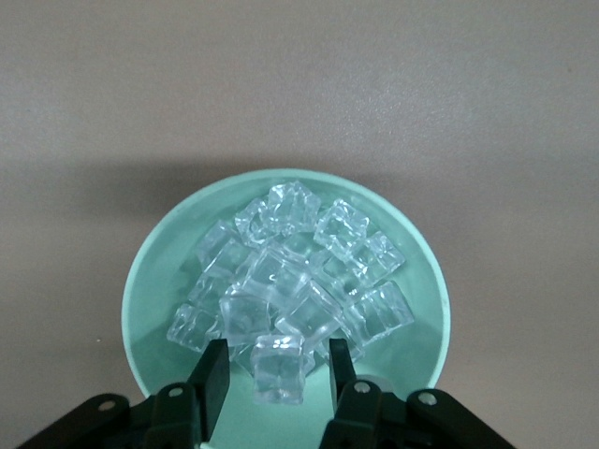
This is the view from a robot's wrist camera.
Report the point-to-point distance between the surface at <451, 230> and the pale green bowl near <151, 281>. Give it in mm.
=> 150 mm.
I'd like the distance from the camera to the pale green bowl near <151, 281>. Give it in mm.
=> 154 mm.
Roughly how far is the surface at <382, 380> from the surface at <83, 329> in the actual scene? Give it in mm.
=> 168 mm.
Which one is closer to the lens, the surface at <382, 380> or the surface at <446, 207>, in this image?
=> The surface at <382, 380>.
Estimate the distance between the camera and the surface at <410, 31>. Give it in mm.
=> 172 mm.
